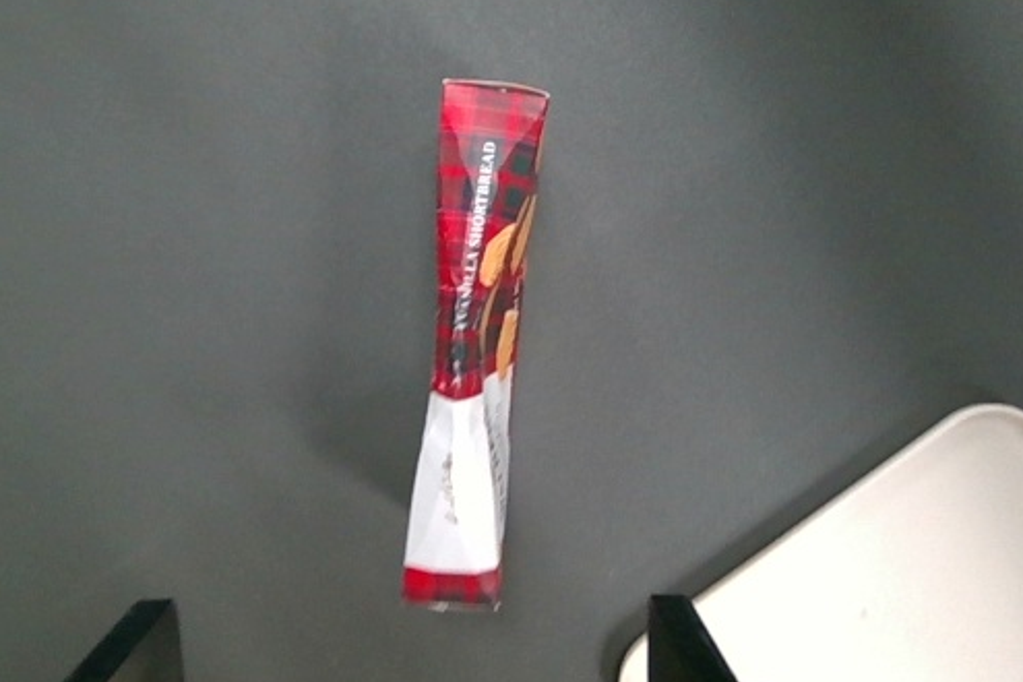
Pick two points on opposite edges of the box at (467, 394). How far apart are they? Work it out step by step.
Real span ~ 20.8 cm
Edges: (448, 605), (496, 82)
Apparent span = sqrt((496 - 448)**2 + (605 - 82)**2) = 525 px
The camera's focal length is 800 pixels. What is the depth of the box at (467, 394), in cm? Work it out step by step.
Distance = focal length * real span / apparent span = 800 * 20.8 / 525 = 31.7 cm
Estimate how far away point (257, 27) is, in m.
0.40
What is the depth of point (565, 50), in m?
0.40
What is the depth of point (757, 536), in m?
0.43
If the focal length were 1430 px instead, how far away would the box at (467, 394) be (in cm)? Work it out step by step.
Distance = focal length * real span / apparent span = 1430 * 20.8 / 525 = 56.7 cm
